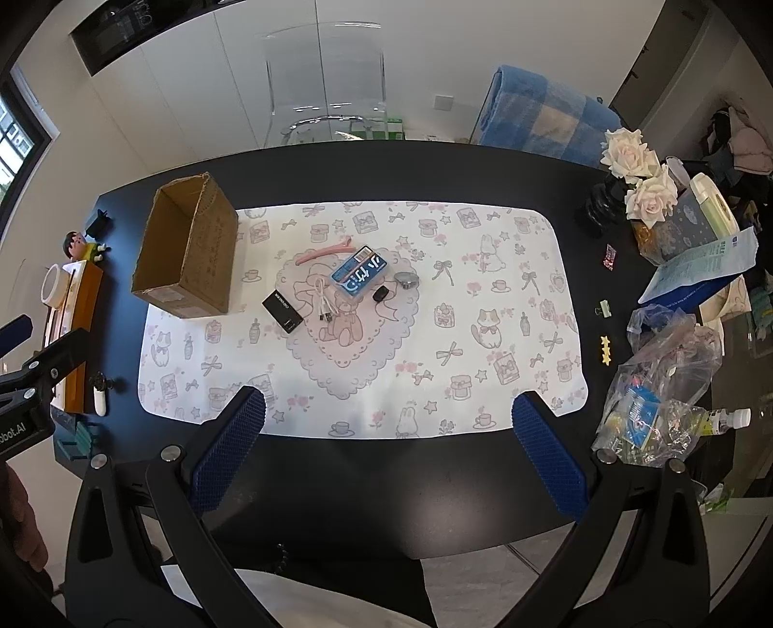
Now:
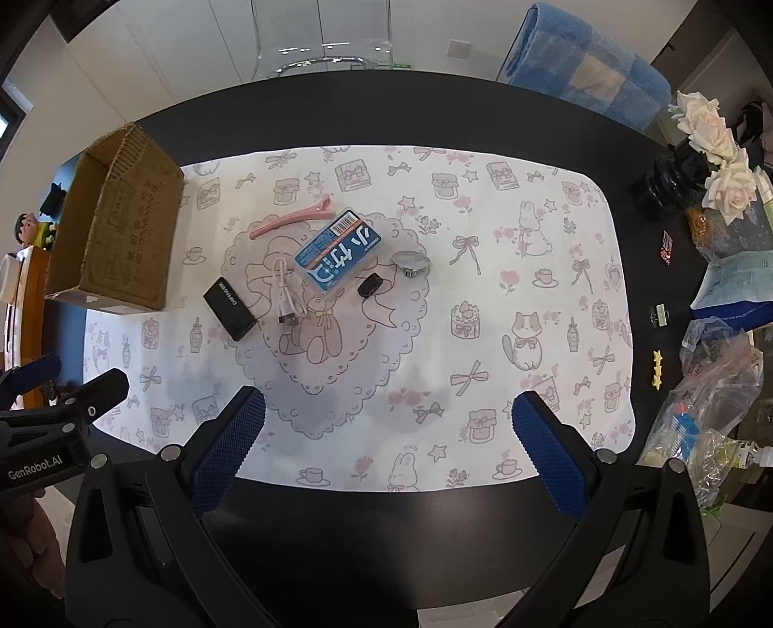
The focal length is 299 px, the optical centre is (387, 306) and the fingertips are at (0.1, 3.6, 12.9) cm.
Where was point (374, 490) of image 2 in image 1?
[387, 437]
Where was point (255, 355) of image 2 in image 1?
[301, 342]
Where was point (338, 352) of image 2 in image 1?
[360, 338]
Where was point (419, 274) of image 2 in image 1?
[412, 286]
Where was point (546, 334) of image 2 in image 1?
[503, 324]
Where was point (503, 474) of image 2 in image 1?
[481, 425]
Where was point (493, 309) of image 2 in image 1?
[463, 308]
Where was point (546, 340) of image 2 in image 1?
[504, 328]
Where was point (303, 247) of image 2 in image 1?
[336, 270]
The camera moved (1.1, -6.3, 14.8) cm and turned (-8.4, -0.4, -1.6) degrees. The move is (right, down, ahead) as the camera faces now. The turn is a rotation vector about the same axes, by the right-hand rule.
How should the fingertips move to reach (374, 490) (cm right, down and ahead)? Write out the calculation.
In image 1: (387, 437)
Lens distortion: too large to triangulate
Depth by eye ≈ 26.2 cm
Right of the camera ≈ -1.3 cm
Down from the camera ≈ 18.7 cm
Offset = (right, down, depth) − fingertips = (-1.3, 18.7, 26.2) − (0.1, 3.6, 12.9) = (-1.4, 15.1, 13.3) cm
Between the fingers? no
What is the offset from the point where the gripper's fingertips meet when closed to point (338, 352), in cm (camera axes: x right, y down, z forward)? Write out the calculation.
In image 1: (360, 338)
Lens distortion: small
Corrected for the turn = (360, 338) rotated by (8.4, 0.4, 1.6) degrees = (362, 293)
Shift in y = 293 − 352 = -59 px
Pixels from centre = 293 − 306 = -13 px
Depth = (focal length × move down − pixels from centre × move ahead) ÷ shift = (299 × (-6.3) − (-13) × 14.8) ÷ (-59) = (-1883.7 − (-192.4)) ÷ (-59) = -1691.3 ÷ (-59) = 28.7 cm
Right of the camera = (x − centre x) × depth ÷ focal length = (338 − 387) × 28.7 ÷ 299 = -4.7 cm
Down from the camera = (y − centre y) × depth ÷ focal length = (352 − 306) × 28.7 ÷ 299 = 4.4 cm
Offset = (right, down, depth) − fingertips = (-4.7, 4.4, 28.7) − (0.1, 3.6, 12.9) = (-4.8, 0.8, 15.8) cm
Between the fingers? no
